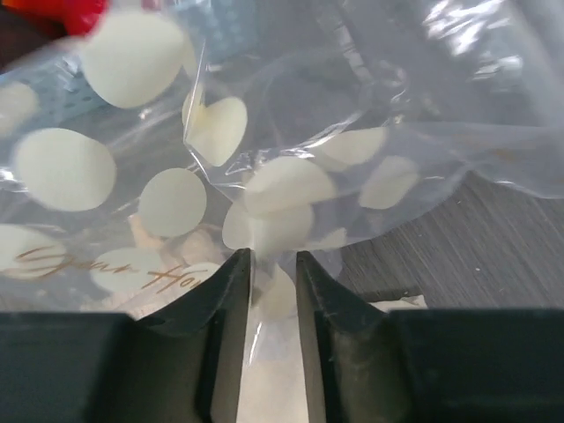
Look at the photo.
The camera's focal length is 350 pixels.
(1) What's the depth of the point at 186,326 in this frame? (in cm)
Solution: about 7 cm
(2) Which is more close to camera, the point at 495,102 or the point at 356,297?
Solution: the point at 356,297
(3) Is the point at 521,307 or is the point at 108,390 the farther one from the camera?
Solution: the point at 521,307
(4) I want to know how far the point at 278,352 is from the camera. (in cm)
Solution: about 23 cm
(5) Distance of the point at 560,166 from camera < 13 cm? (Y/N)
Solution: N
